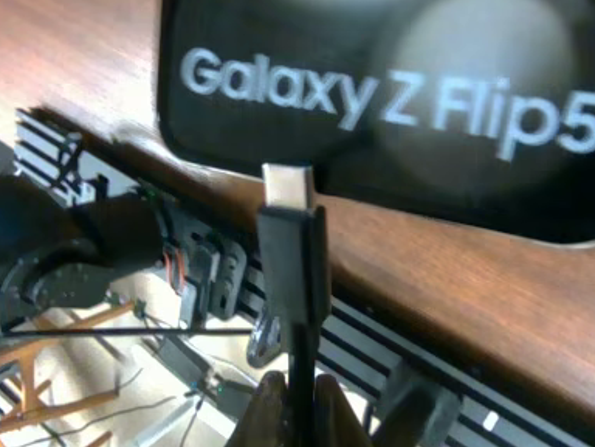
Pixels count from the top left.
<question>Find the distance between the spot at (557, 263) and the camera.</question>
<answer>About 27.4 centimeters.</answer>
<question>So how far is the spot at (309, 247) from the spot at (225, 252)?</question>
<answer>About 29.1 centimeters.</answer>
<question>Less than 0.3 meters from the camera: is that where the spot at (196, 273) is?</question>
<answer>No.</answer>
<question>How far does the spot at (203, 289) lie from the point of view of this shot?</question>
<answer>About 37.8 centimeters.</answer>
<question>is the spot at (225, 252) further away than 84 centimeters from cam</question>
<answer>No.</answer>
